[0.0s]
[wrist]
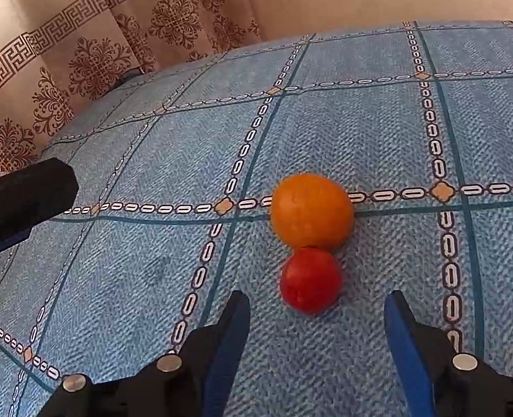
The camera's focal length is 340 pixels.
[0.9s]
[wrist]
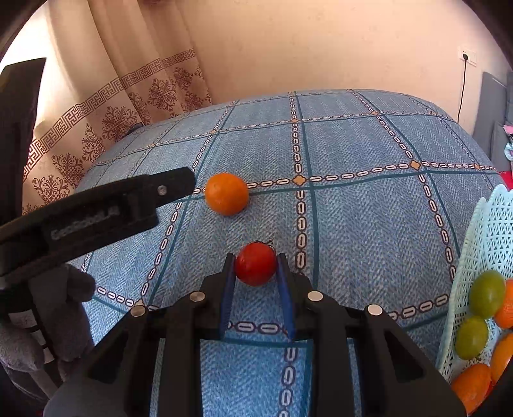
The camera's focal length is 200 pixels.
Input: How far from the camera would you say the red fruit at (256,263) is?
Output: 109 mm
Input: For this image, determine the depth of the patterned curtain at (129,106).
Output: 460 mm
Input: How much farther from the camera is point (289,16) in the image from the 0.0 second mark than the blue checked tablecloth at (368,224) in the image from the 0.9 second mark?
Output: 786 mm
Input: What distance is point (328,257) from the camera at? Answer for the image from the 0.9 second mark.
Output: 130 mm
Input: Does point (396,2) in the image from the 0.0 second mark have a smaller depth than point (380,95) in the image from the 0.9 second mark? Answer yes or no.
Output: no
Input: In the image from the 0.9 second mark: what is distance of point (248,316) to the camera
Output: 119 mm
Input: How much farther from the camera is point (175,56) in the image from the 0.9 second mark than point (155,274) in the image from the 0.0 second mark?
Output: 504 mm
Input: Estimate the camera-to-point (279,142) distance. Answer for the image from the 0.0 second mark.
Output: 225 mm
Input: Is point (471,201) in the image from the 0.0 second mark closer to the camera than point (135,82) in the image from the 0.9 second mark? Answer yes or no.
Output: yes
